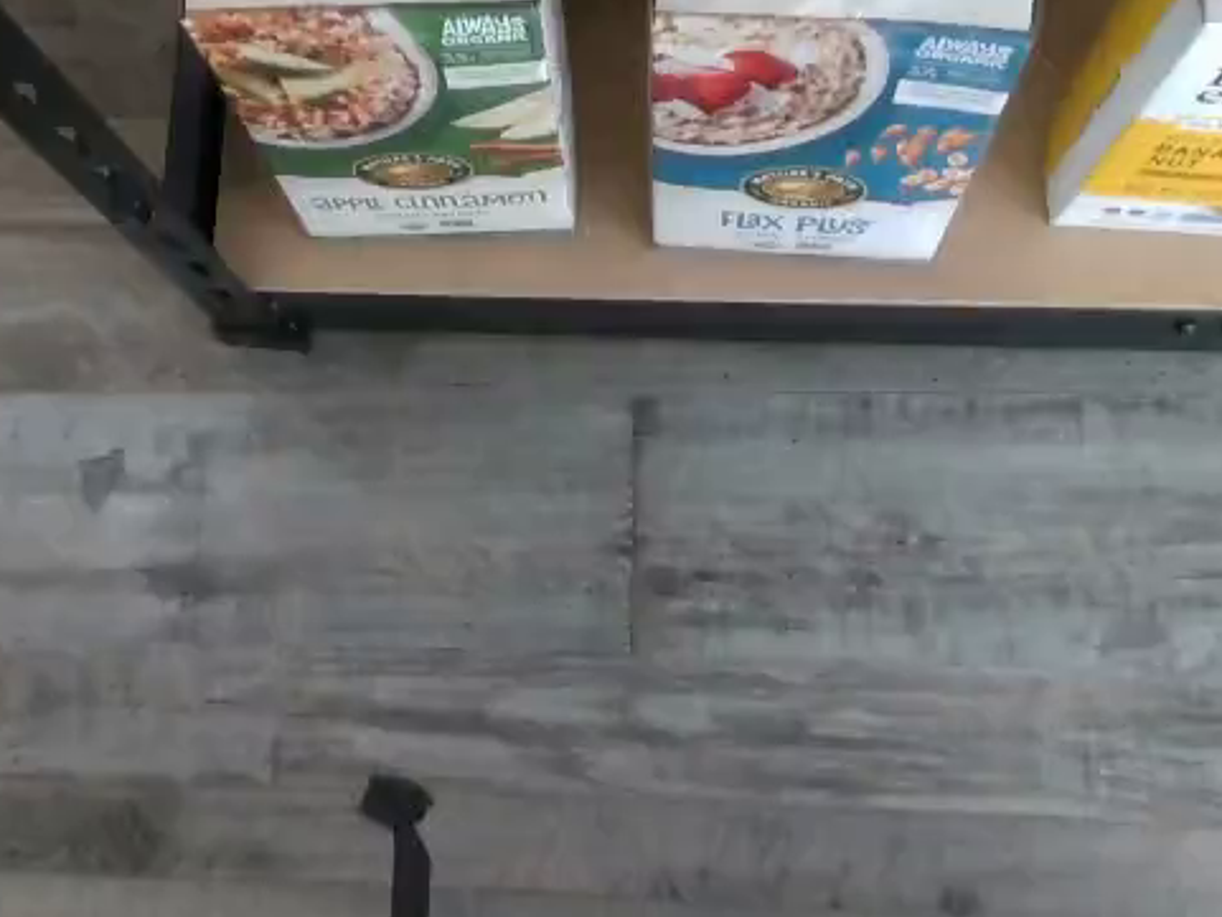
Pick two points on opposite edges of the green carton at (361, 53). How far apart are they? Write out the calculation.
Real span: about 12.8 cm
Edges: (201, 53), (562, 53)
Apparent span = 562 - 201 = 361 px
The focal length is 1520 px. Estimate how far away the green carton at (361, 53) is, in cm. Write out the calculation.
Depth = focal length * real span / apparent span = 1520 * 12.8 / 361 = 53.9 cm
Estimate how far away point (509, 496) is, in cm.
77.4
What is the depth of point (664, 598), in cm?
75.7
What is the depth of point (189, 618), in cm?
78.5
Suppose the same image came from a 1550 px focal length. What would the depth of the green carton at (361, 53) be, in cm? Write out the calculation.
Depth = focal length * real span / apparent span = 1550 * 12.8 / 361 = 55.0 cm
